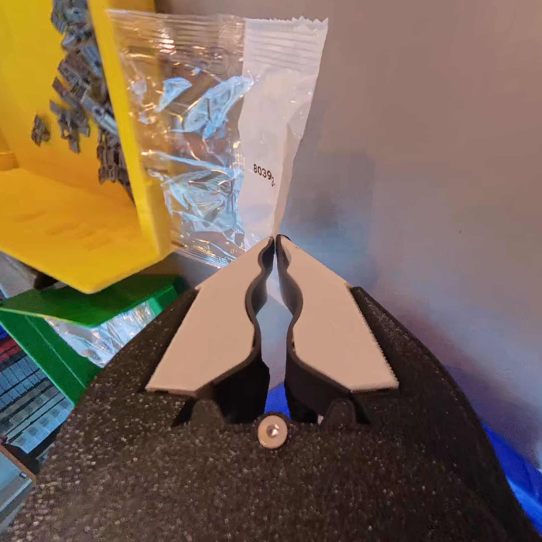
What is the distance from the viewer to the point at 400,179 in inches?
6.07

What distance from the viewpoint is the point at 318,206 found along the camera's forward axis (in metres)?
0.19

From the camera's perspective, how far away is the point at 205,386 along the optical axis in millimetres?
65

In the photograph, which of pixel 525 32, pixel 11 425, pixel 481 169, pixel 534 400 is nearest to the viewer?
pixel 525 32

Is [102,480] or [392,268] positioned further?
[392,268]

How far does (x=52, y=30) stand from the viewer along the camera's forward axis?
21.2 cm

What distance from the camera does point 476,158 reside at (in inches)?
5.23

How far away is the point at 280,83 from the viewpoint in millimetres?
108

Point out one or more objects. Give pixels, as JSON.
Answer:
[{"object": "clear bag", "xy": [225, 131]}]

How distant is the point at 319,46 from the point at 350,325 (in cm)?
10.2

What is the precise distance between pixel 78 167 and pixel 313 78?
0.29m

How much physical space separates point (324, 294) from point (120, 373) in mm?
66

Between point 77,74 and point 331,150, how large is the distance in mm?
189

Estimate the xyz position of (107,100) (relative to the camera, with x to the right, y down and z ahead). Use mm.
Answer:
(-113, -120, 185)

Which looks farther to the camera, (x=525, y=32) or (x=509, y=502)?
(x=525, y=32)

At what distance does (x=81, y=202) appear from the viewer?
0.28 meters

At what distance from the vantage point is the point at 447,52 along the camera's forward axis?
11.8cm

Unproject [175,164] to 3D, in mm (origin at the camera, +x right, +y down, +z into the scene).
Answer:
(-61, -69, 170)
